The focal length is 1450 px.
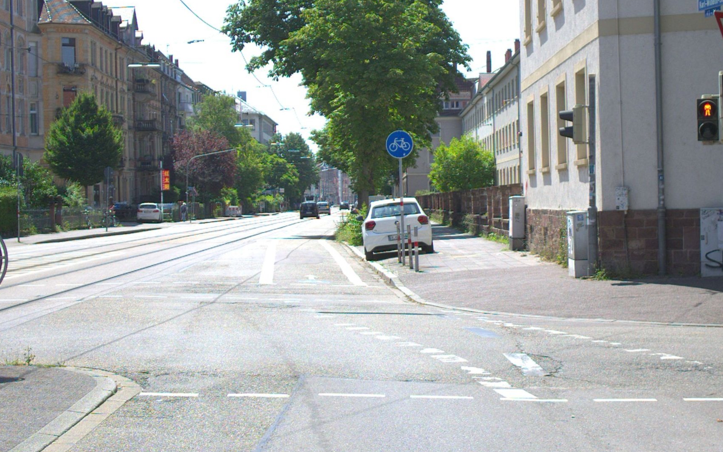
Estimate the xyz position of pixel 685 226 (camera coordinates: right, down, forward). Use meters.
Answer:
(5.11, 0.01, 22.86)

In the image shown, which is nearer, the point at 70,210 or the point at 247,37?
the point at 247,37

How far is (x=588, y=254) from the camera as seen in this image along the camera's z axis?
78.1 feet

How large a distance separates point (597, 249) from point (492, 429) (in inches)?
567

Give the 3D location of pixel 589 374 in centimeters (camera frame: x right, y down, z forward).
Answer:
(201, 130, 1278)

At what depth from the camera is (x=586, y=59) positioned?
26154mm

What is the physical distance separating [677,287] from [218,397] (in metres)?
11.8

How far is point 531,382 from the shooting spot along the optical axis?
487 inches

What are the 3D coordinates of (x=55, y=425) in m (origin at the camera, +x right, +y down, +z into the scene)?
(-2.04, 1.32, 9.65)

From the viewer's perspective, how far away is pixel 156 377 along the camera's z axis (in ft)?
39.8

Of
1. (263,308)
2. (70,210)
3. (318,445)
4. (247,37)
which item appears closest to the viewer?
(318,445)

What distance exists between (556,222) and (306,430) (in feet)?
69.2

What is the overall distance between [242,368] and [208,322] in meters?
5.12

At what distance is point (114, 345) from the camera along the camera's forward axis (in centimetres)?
1485

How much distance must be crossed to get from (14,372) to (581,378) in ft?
15.8

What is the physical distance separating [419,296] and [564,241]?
21.0 ft

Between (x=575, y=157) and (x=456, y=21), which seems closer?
(x=575, y=157)

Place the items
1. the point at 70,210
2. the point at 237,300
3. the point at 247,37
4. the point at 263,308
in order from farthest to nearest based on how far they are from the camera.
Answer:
the point at 70,210, the point at 247,37, the point at 237,300, the point at 263,308

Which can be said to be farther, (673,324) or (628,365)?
(673,324)

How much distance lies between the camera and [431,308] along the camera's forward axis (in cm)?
2087

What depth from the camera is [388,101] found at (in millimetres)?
50677

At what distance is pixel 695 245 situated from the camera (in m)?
22.8

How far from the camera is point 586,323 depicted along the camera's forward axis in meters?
18.3
